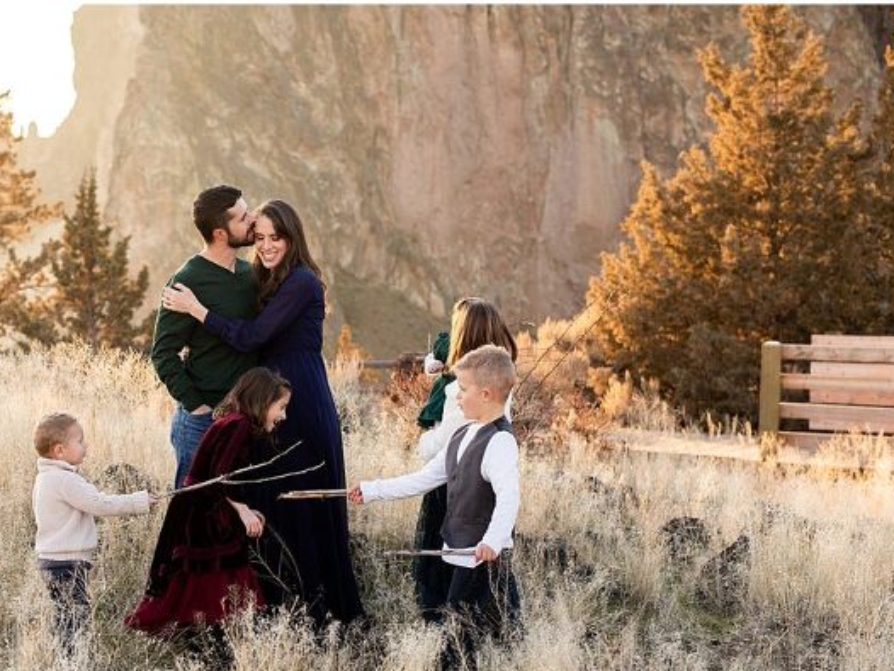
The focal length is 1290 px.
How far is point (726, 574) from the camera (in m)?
6.449
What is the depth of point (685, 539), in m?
7.002
